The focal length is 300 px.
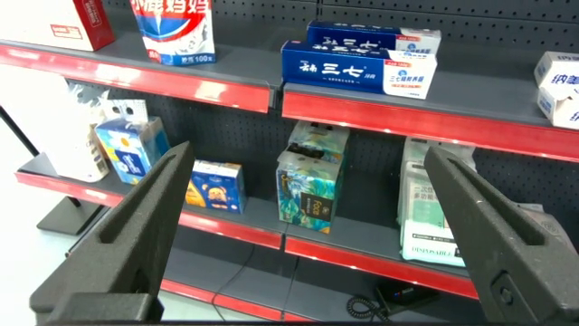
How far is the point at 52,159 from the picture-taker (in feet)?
2.787

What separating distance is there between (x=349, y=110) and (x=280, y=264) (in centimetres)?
77.1

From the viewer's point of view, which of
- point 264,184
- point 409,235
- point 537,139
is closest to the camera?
point 537,139

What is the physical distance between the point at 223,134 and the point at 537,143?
783mm

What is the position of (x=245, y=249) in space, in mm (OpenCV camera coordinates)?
(-168, 301, 1124)

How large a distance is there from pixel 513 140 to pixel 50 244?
1.655 metres

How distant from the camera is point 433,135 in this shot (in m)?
0.435

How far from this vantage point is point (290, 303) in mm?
971

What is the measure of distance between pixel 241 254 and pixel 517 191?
906mm

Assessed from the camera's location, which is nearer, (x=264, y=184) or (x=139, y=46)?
(x=139, y=46)

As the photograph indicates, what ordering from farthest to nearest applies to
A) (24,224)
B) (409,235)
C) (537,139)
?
(24,224) > (409,235) > (537,139)

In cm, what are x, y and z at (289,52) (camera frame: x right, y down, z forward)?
(0.0, -18.2, 45.8)

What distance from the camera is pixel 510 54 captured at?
581mm

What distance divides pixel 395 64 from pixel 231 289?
0.871 meters

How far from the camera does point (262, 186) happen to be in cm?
86.1

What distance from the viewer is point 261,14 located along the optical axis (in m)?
0.687

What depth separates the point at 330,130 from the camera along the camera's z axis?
753mm

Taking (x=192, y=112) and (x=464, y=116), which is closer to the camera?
(x=464, y=116)

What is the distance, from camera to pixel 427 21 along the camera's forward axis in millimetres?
610

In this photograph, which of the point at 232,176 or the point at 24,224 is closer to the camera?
the point at 232,176

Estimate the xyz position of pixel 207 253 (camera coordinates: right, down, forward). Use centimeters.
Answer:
(-30.8, 31.0, 110.6)

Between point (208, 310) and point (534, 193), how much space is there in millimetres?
1096

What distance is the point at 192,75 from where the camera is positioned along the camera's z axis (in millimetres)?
499
